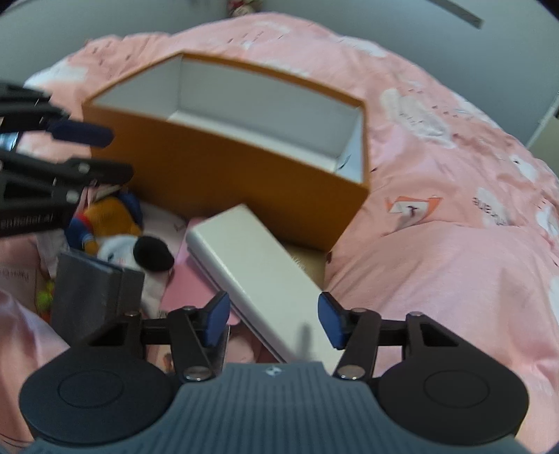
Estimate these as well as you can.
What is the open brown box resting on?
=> The open brown box is on the patterned pink fabric.
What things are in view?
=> Open box, white block, dark grey box, plush toy, patterned pink fabric, black gripper
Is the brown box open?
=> Yes, the brown box is open.
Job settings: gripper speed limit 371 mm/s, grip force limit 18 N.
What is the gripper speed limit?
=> The gripper speed limit is 371 mm/s.
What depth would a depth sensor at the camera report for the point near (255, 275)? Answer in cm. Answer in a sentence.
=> The scene depth at the point near (255, 275) is 20.0 cm.
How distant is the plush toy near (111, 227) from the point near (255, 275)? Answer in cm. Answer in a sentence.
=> The vector from the point near (255, 275) to the plush toy near (111, 227) has a length of 15.1 cm.
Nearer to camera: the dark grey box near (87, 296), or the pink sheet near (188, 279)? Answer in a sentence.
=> Checking the dark grey box near (87, 296) against the pink sheet near (188, 279), the one with less depth is the dark grey box.
